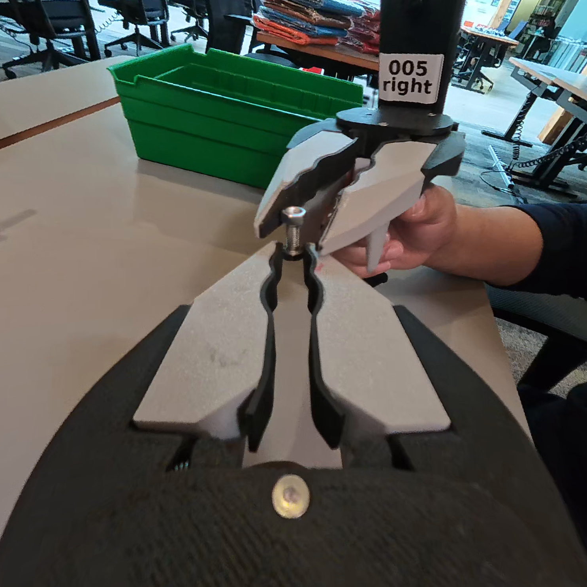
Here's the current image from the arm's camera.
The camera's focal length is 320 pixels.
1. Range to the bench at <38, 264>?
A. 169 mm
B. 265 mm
B.
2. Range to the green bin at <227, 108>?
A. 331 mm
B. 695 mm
A.
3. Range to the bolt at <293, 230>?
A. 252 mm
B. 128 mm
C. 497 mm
B.
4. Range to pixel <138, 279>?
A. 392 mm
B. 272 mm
B.
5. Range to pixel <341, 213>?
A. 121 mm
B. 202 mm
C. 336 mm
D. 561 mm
A.
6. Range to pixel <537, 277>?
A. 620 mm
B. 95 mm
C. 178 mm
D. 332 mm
D.
